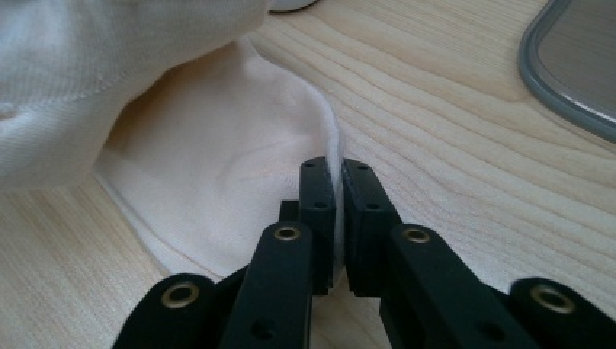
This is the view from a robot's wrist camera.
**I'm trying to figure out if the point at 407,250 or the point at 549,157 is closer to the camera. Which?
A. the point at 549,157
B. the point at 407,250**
B

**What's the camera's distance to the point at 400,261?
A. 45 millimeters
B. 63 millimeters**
B

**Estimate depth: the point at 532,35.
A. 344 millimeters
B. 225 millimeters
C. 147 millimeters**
C

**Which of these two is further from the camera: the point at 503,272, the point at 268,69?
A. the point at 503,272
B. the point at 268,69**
B

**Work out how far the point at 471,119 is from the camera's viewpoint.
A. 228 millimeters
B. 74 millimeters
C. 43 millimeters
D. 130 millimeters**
D

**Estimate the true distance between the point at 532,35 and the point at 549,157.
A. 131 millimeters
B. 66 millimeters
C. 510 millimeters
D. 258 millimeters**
B

